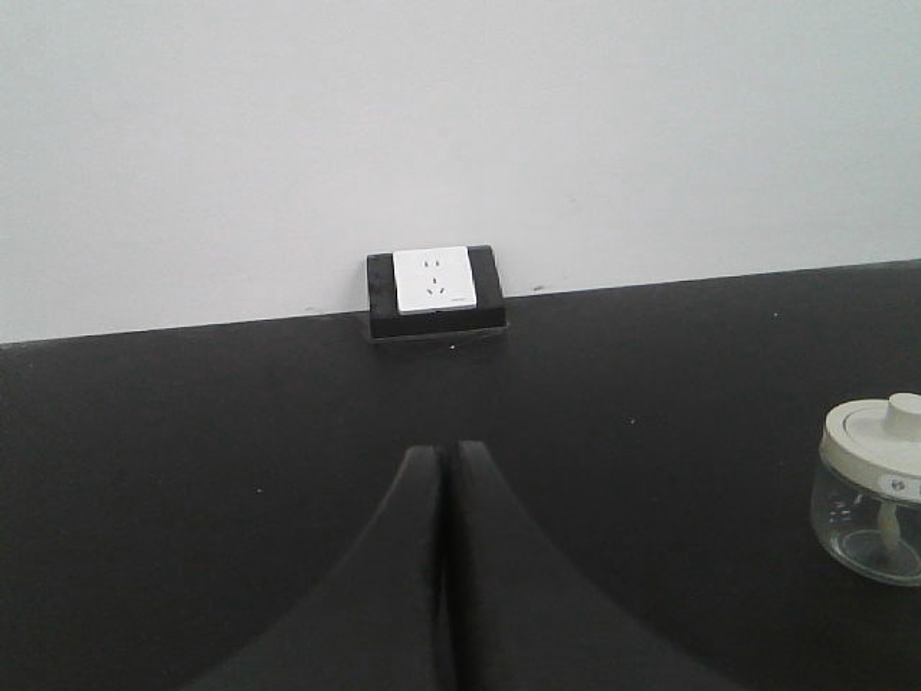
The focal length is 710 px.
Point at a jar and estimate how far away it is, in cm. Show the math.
Position in the image: (868, 474)
Edge pixels: (866, 400), (866, 575)
Size in the image = 575 − 400 = 175 px
Actual size ≈ 9.6 cm
Depth = focal length × actual size / size in the image = 710 × 9.6 / 175 = 38.9 cm
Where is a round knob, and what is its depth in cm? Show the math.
Position in the image: (903, 413)
Edge pixels: (902, 393), (902, 438)
Size in the image = 438 − 393 = 45 px
Actual size ≈ 2.4 cm
Depth = focal length × actual size / size in the image = 710 × 2.4 / 45 = 37.9 cm
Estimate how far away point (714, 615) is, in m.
0.378
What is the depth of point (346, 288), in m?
0.822
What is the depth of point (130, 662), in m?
0.372
